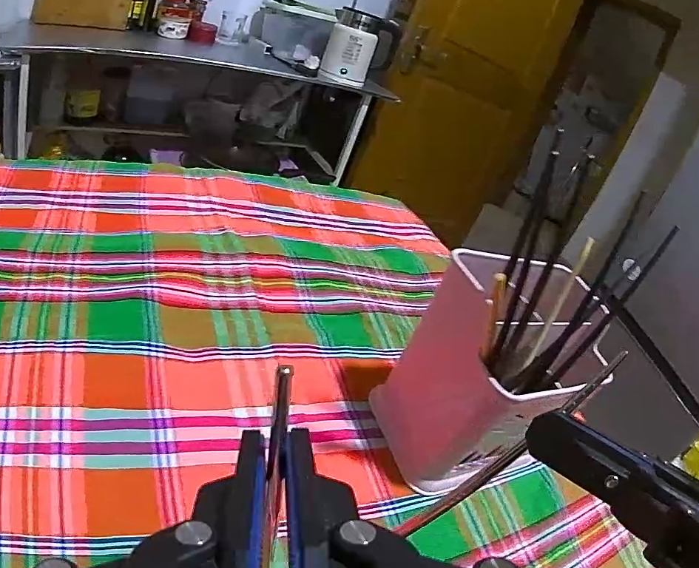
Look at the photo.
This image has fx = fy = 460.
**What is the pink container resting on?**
It is resting on the table covered with a colourful checked cloth.

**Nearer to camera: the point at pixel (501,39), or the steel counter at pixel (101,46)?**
The steel counter.

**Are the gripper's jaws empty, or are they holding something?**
The jaws in the middle are holding a thin stick.

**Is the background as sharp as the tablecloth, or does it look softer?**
Softer and a bit grainy

